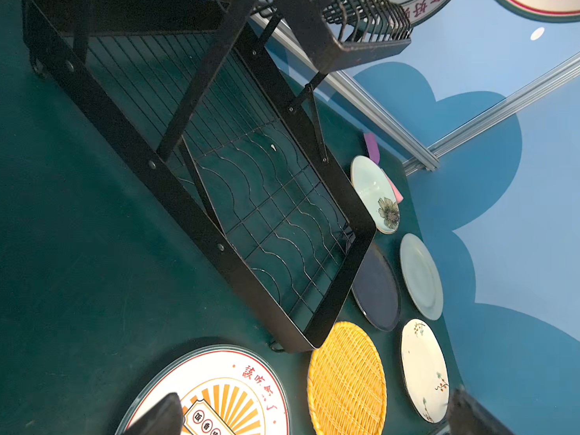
Which image direction, left or right, takes a centred tool away from the black dish rack near (x=162, y=66)?
Answer:
right
Which side of the black dish rack near (x=162, y=66) would you tap to send it away from the middle of the picture, left or right?
Answer:
right
